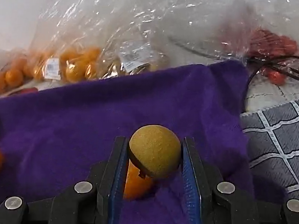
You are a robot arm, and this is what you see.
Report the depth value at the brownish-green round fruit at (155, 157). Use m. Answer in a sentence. From the viewpoint of this photo, the brownish-green round fruit at (155, 157) is 0.108m away.
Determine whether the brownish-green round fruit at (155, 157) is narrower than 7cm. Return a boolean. true
